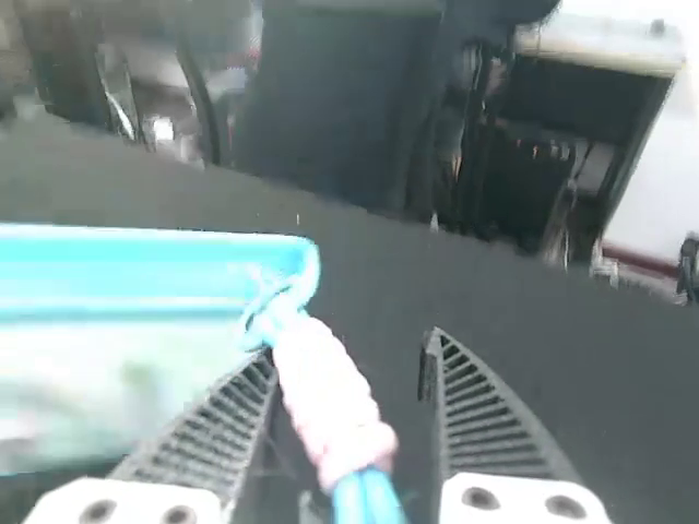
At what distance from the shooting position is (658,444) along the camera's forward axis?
0.31m

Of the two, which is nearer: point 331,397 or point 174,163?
point 331,397

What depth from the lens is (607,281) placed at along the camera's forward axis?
0.44m

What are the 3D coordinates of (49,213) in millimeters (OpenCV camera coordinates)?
(-299, -44, 508)

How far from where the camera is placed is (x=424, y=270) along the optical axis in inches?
17.51

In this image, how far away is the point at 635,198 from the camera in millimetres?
1453

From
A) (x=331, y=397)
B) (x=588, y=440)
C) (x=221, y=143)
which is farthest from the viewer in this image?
(x=221, y=143)

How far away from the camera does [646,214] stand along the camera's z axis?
1.46 m

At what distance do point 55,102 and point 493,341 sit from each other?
6.288 feet

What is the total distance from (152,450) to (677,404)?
0.37m

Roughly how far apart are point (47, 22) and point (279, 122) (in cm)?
135.5

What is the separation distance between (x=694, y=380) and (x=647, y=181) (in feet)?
4.15

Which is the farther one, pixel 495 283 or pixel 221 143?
pixel 221 143

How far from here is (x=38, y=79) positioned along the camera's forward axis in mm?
1736

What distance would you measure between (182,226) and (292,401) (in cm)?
41.4

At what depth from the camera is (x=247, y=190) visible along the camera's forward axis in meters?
0.55

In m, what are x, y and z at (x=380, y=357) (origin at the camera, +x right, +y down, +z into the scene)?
(0.028, 0.074, 0.365)

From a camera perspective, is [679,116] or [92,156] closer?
[92,156]

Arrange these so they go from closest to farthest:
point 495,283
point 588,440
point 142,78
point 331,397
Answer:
point 331,397, point 588,440, point 495,283, point 142,78

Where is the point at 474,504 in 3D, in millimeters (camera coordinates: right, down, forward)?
(20, 38, 76)

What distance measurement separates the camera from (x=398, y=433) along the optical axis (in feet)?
1.04

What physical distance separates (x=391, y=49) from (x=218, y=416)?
628 millimetres

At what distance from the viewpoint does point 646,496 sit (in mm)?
287
